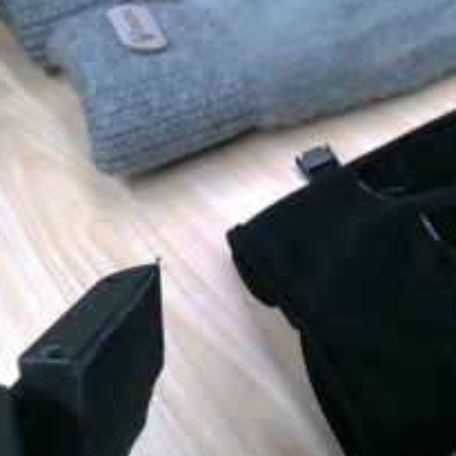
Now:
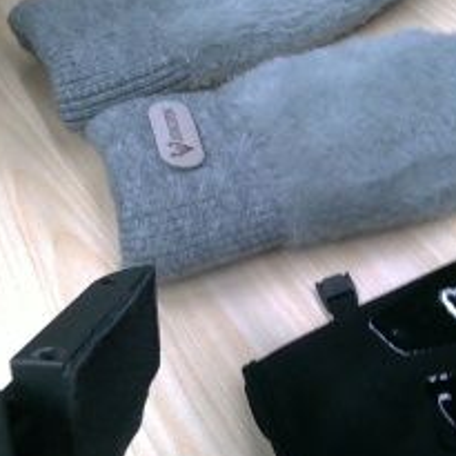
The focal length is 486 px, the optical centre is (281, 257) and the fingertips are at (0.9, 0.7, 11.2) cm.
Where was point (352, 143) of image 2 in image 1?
[314, 13]
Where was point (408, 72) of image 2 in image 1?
out of view
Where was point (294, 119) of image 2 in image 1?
[254, 4]
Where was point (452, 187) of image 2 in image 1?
[422, 49]
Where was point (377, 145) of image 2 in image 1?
[338, 10]
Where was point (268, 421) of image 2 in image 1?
[259, 266]
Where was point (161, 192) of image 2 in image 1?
[124, 69]
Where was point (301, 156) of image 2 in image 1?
[264, 33]
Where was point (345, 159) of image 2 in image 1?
[309, 25]
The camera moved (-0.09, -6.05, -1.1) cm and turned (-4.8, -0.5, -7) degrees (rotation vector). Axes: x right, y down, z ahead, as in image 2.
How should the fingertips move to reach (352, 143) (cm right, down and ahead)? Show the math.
Same point in image 1: (314, 13)
Lens distortion: small
Corrected for the turn = (314, 13) rotated by (4.8, 0.5, 7) degrees = (353, -34)
Disparity in y = -34 − 143 = -177 px
Pixels from centre = -34 − 257 = -291 px
Depth = (focal length × move down − pixels from centre × move ahead) ÷ disparity = (486 × (-6.05) − (-291) × (-1.1)) ÷ (-177) = (-2940.3 − 320.1) ÷ (-177) = -3260.4 ÷ (-177) = 18.4 cm
Right of the camera = (x − centre x) × depth ÷ focal length = (352 − 281) × 18.4 ÷ 486 = 2.7 cm
Down from the camera = (y − centre y) × depth ÷ focal length = (143 − 257) × 18.4 ÷ 486 = -4.3 cm
From the fingertips = (right, down, depth) − fingertips = (2.7, -4.3, 18.4) − (0.9, 0.7, 11.2) = (1.8, -5.0, 7.2) cm
Is that point where the fingertips would close? no
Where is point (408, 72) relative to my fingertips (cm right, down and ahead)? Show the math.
Same point in image 1: out of view, so can't triangulate
Depth ≈ 20.1 cm
Right of the camera = (x − centre x) × depth ÷ focal length = (408 − 281) × 20.1 ÷ 486 = 5.3 cm
Down from the camera = (y − centre y) × depth ÷ focal length = (72 − 257) × 20.1 ÷ 486 = -7.7 cm
From the fingertips = (right, down, depth) − fingertips = (5.3, -7.7, 20.1) − (0.9, 0.7, 11.2) = (4.4, -8.4, 8.9) cm
Is that point where the fingertips would close? no
